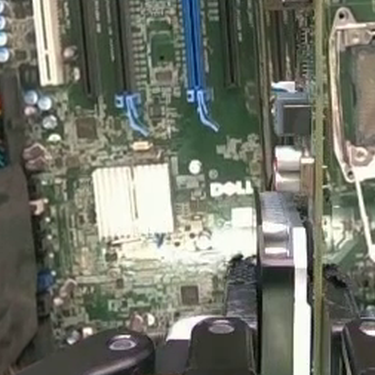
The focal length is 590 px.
Width-wise, the silver heatsink at [134, 201] comes in at 4cm.
The image puts the gpu at [285, 254] at a depth of 13cm.
